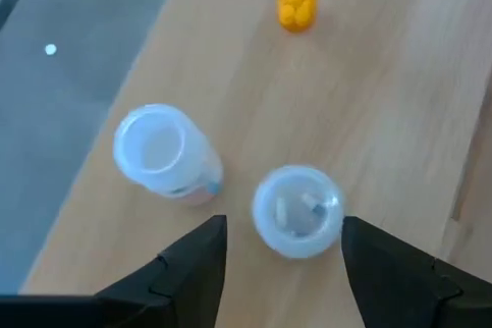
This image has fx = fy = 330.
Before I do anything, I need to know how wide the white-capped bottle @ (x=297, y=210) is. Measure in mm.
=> In reality, the white-capped bottle @ (x=297, y=210) is 46 millimeters wide.
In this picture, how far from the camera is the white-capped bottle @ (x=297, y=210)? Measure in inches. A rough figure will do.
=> The estimated depth of the white-capped bottle @ (x=297, y=210) from the camera is 7 inches.
